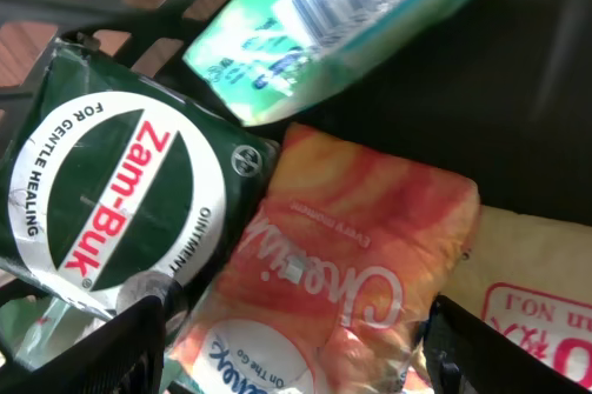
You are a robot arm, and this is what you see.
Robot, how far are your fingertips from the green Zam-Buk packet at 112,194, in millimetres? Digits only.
54
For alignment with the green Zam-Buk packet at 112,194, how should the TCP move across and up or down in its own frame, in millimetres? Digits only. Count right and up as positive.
[-44, 27]
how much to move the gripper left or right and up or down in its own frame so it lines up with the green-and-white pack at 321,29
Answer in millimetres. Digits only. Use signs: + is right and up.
[8, 65]
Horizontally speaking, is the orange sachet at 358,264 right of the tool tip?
yes
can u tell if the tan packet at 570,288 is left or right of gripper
right
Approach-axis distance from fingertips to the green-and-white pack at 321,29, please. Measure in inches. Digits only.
0.8
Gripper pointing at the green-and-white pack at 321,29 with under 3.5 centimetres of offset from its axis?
no
